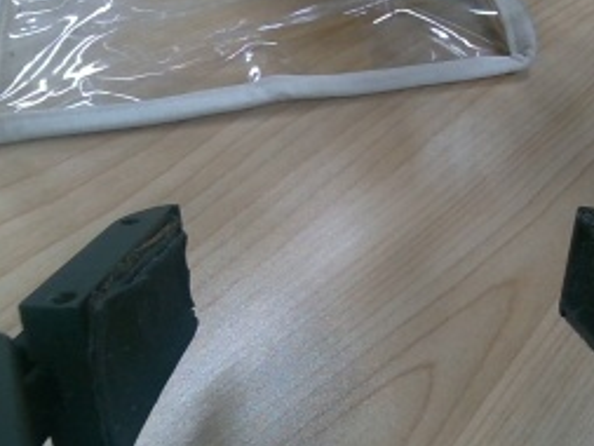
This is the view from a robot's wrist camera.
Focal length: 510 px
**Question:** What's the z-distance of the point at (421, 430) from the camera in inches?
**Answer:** 5.0

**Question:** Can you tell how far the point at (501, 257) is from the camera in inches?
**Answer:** 6.2

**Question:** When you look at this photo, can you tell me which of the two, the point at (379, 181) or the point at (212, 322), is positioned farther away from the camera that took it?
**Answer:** point at (379, 181)

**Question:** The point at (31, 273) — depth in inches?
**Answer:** 5.9

